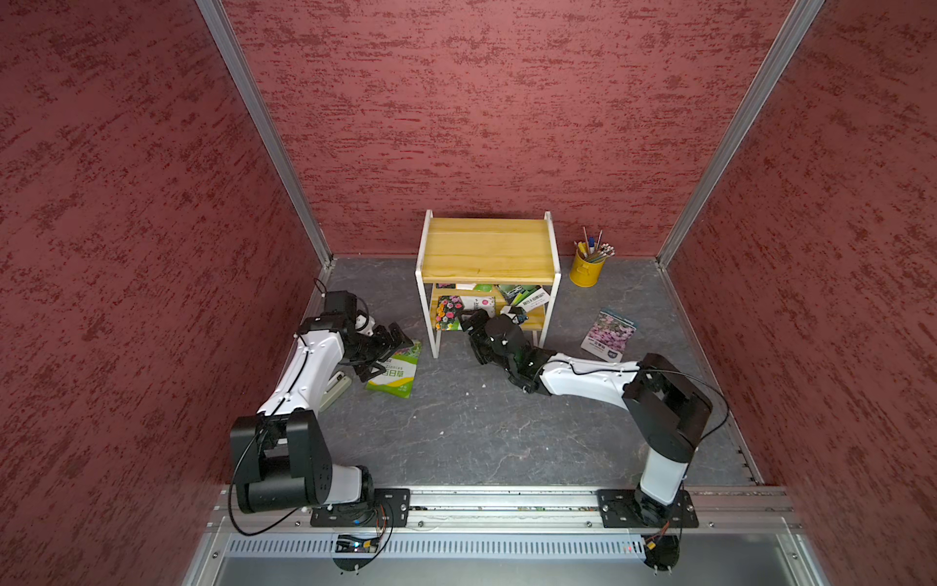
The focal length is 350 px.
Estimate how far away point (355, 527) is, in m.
0.721
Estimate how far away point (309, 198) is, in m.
1.088
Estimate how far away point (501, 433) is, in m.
0.860
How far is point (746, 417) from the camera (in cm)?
89.4
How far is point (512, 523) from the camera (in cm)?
74.5
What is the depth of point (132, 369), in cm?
57.2
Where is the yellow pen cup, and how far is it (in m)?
(587, 269), 1.088 m
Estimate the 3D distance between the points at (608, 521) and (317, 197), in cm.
114.3
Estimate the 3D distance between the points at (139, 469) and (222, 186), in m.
0.555
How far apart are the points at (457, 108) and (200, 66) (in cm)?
53.0
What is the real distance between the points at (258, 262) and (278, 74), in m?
0.448
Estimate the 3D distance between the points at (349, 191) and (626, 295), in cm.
92.5
